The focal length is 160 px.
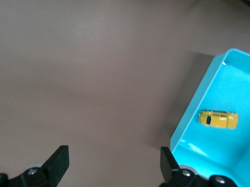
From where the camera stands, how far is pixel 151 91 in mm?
497

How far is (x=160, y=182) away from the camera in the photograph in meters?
0.554

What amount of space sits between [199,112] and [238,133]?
0.135m

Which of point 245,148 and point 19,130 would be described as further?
point 19,130

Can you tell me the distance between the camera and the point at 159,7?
446 millimetres

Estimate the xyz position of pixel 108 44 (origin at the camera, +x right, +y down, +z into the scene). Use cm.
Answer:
(-5.2, -15.4, 49.3)

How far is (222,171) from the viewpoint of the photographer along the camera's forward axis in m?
0.449

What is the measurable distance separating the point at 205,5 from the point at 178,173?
0.475 meters

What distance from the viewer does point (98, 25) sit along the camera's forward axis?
0.487 metres

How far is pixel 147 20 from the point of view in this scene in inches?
18.06

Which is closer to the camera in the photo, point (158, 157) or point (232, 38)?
point (232, 38)

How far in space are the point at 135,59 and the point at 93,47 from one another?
141mm

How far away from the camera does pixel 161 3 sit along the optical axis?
0.444 meters

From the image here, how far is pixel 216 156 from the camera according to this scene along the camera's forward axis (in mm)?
499

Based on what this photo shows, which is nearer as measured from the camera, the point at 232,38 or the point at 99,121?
the point at 232,38

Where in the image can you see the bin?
(192, 111)

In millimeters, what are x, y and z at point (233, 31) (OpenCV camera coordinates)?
(299, -171, 424)

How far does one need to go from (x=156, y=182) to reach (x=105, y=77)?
413mm
